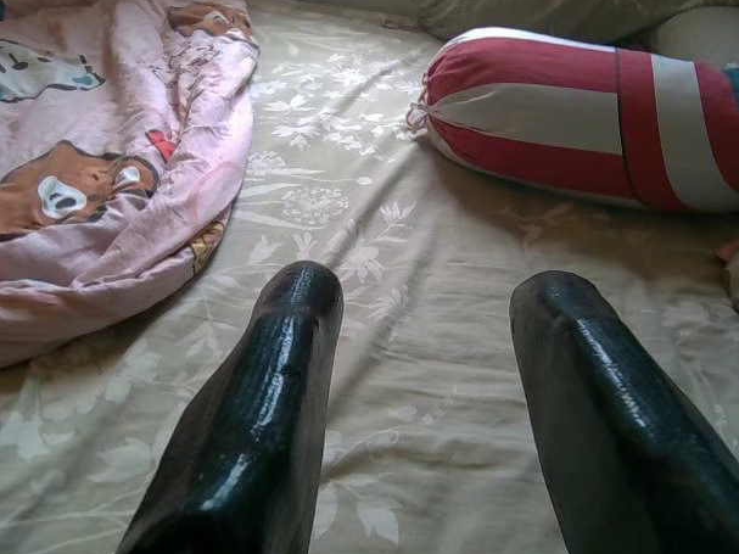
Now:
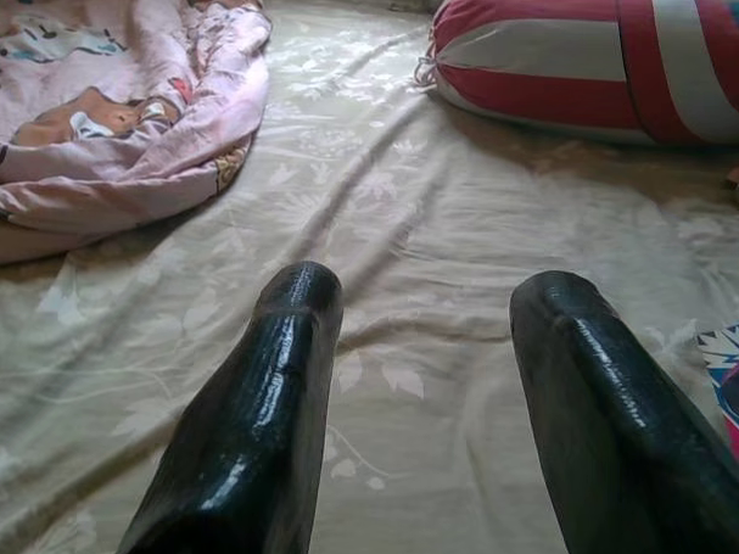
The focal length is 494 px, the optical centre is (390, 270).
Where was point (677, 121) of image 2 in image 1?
[671, 193]
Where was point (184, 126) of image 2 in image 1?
[159, 203]
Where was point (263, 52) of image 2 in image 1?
[249, 85]
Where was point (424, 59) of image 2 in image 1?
[416, 104]
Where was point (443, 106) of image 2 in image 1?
[434, 156]
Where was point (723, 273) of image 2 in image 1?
[706, 373]
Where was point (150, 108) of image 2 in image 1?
[124, 174]
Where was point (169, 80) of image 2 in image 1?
[147, 134]
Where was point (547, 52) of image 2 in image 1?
[543, 120]
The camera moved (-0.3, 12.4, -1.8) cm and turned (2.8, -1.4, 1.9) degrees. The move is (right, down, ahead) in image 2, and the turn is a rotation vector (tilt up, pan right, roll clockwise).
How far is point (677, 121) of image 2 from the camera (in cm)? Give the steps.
Same point in image 1: (671, 193)
Lens distortion: small
Corrected for the turn = (671, 193) rotated by (-2.8, 1.4, -1.9) degrees = (683, 207)
Shift in y = 207 - 121 = 86 px
Pixels from centre = 207 - 270 = -63 px
Depth = (focal length × move down - pixels from centre × move ahead) / shift = (494 × 12.4 - (-63) × (-1.8)) / 86 = (6125.6 - 113.4) / 86 = 6012.2 / 86 = 69.9 cm
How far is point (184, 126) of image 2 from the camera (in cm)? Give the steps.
Same point in image 1: (159, 203)
Lens distortion: small
Corrected for the turn = (159, 203) rotated by (-2.8, 1.4, -1.9) degrees = (173, 235)
Shift in y = 235 - 126 = 109 px
Pixels from centre = 235 - 270 = -35 px
Depth = (focal length × move down - pixels from centre × move ahead) / shift = (494 × 12.4 - (-35) × (-1.8)) / 109 = (6125.6 - 63) / 109 = 6062.6 / 109 = 55.6 cm
